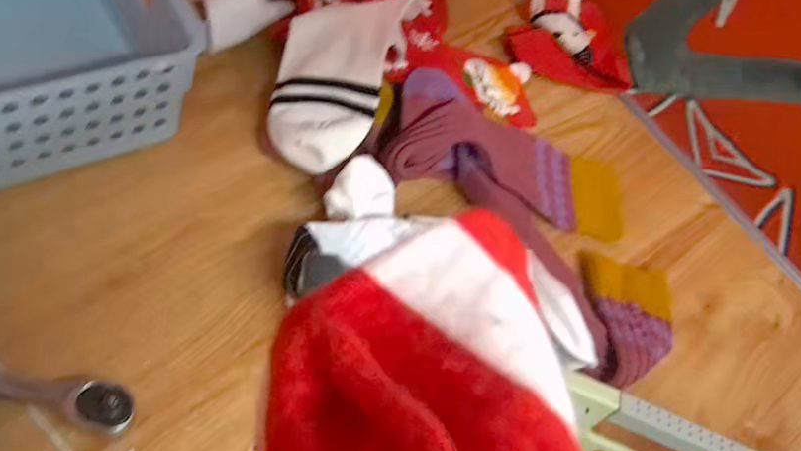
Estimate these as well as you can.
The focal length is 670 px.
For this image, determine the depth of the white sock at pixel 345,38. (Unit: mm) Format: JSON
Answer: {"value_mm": 453}
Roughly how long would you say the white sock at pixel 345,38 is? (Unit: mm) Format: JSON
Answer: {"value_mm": 117}
